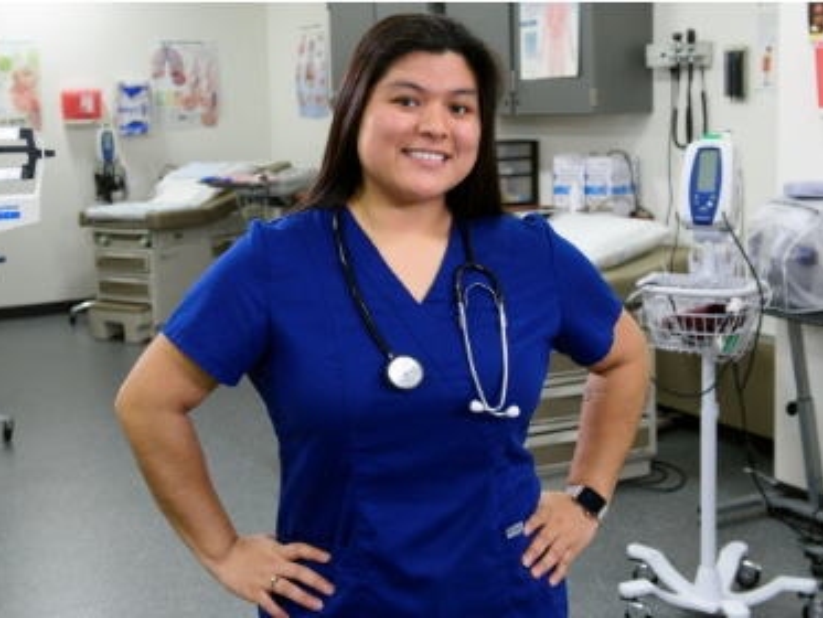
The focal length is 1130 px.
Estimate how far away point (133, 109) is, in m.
7.277
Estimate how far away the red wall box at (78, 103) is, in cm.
707.8
